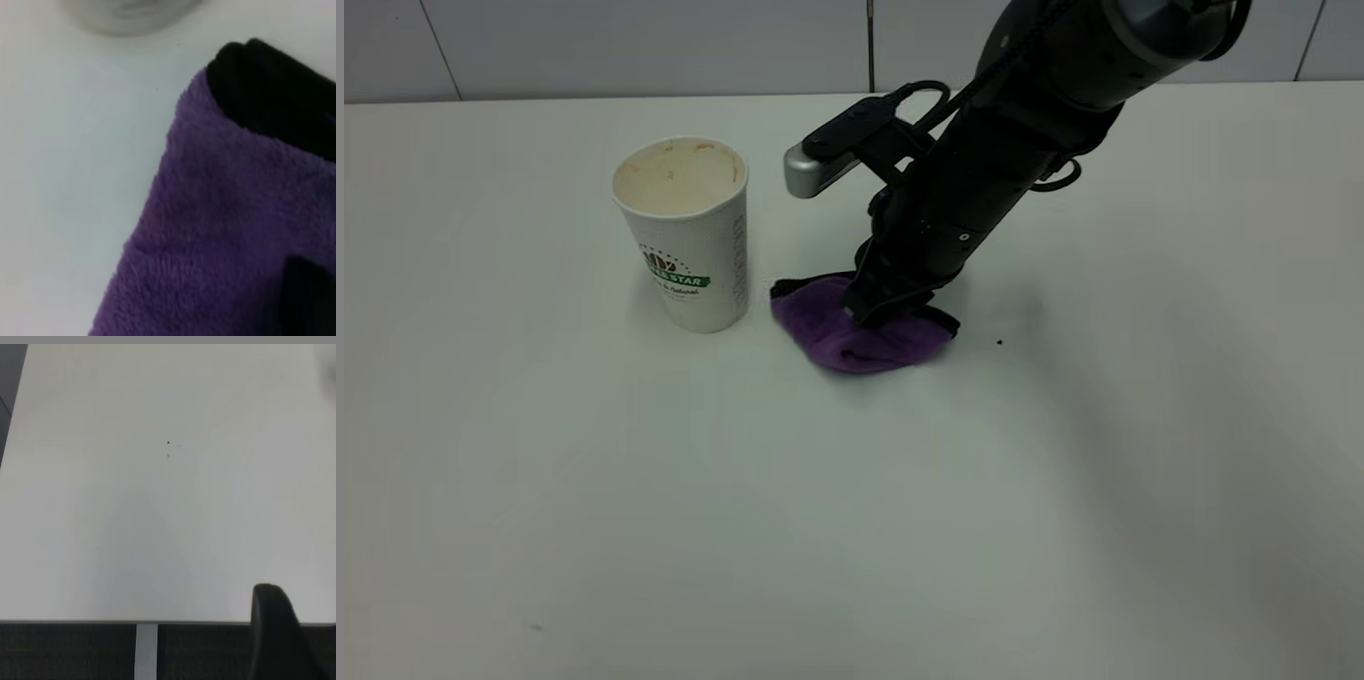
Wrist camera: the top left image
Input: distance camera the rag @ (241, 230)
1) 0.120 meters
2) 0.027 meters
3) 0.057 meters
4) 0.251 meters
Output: 1)
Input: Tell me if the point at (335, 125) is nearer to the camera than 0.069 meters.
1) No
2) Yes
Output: 1)
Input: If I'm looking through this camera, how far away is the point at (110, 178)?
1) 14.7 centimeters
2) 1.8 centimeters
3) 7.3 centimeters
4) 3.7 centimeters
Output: 1)
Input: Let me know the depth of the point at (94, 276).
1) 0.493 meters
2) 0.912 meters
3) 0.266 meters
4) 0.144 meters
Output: 4)
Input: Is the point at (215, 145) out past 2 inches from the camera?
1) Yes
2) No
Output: 1)
